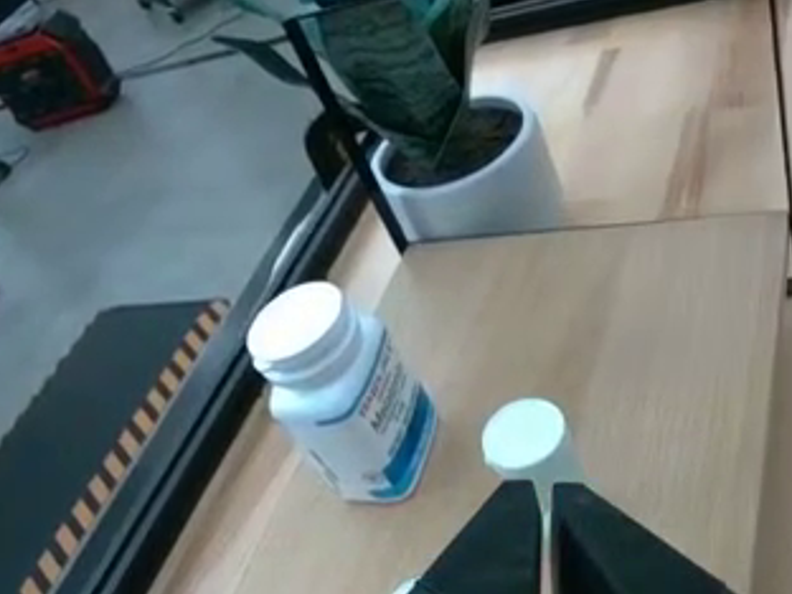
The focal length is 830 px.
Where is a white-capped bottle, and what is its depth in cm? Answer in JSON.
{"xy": [351, 407], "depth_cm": 29.8}
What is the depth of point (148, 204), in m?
2.820
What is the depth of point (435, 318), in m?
0.402
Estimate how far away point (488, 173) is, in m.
0.428
